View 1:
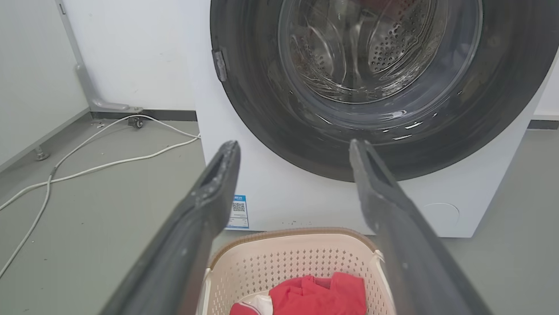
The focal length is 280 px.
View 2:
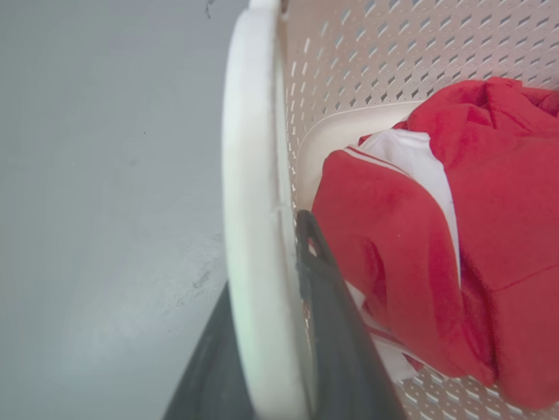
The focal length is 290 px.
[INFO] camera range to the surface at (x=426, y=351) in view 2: 17 cm.
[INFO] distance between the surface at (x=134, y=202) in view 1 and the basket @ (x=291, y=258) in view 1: 55 cm.
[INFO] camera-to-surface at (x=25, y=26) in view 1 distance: 91 cm.
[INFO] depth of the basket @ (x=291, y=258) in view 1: 58 cm.
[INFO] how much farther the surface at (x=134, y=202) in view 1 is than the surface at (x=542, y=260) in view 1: 26 cm.
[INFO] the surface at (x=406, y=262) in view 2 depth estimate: 17 cm.
